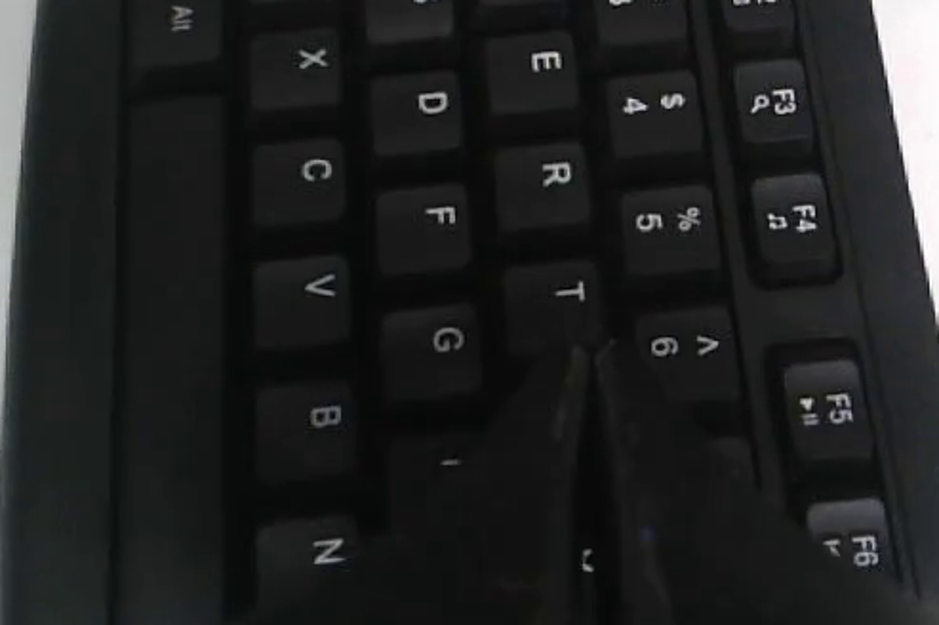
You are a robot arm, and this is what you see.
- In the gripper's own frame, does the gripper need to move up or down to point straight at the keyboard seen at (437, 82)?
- Up
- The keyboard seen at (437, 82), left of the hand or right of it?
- Left!
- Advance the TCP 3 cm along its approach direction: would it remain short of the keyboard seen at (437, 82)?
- Yes
